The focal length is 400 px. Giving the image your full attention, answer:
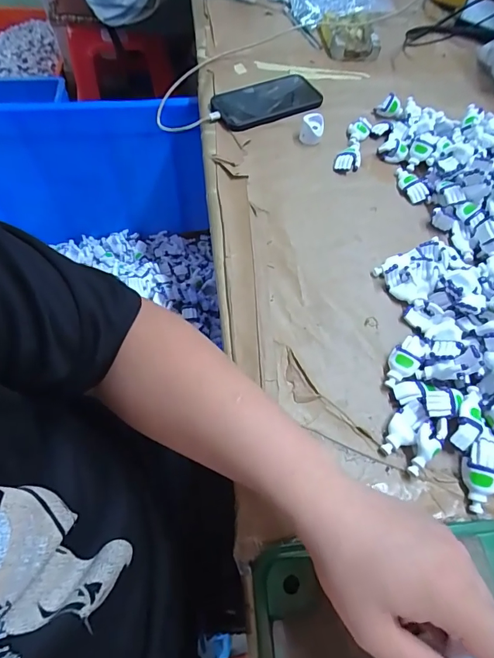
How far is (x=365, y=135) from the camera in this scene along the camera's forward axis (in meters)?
0.562

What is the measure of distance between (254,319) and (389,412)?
0.162m

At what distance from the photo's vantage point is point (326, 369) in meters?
0.396

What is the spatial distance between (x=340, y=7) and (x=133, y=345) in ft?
2.493

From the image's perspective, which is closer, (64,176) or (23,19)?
(64,176)

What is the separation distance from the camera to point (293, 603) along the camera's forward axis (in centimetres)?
28.6

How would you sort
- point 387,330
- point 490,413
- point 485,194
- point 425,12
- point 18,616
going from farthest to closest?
point 425,12, point 485,194, point 387,330, point 490,413, point 18,616

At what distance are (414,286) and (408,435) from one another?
0.544ft

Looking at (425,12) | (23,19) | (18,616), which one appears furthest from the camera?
(23,19)

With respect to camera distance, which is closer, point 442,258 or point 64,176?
point 442,258

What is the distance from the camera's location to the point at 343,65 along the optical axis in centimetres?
65.0

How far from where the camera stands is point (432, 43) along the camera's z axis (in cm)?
66.8

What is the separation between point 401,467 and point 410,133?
446mm

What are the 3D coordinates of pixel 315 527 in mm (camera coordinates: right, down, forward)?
(41, 116, 239)

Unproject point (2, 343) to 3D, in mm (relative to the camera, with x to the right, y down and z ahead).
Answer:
(-135, 7, 224)

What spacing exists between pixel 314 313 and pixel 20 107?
1.960 ft

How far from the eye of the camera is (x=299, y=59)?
0.635m

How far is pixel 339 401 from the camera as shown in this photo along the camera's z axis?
38.4cm

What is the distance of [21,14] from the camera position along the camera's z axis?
1.813 meters

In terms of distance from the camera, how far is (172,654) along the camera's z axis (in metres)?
0.375

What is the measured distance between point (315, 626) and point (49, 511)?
0.632 ft

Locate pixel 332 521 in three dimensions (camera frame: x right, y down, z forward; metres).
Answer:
(0.050, 0.111, 0.236)

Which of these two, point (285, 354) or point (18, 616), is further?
point (285, 354)
